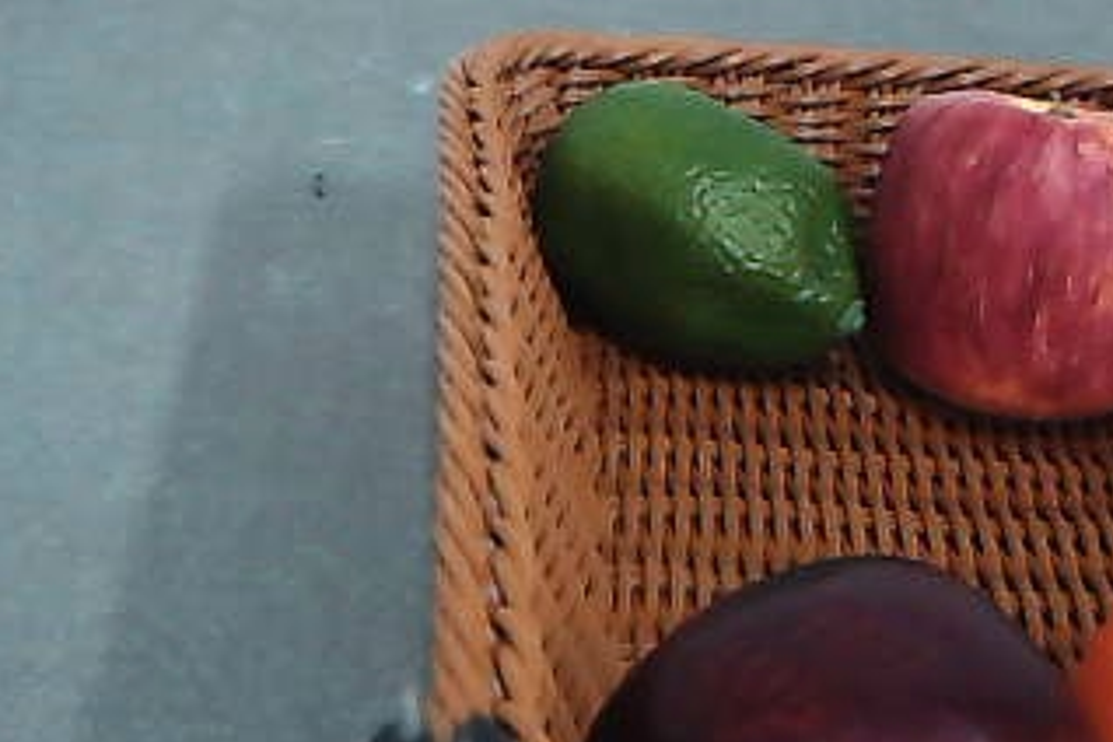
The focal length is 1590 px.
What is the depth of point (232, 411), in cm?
36.8
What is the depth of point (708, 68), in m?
0.402
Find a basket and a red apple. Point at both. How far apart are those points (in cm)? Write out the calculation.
Basket: pixel (610, 484), depth: about 33.5 cm
Red apple: pixel (1041, 229), depth: about 32.4 cm
Gap in the image plane: about 10.1 cm
Depth gap = 33.5 - 32.4 = 1.1 cm
Total distance = sqrt(gap in the image plane^2 + depth gap^2) = sqrt(10.1^2 + 1.1^2) = 10.2 cm
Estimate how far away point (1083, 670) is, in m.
0.239
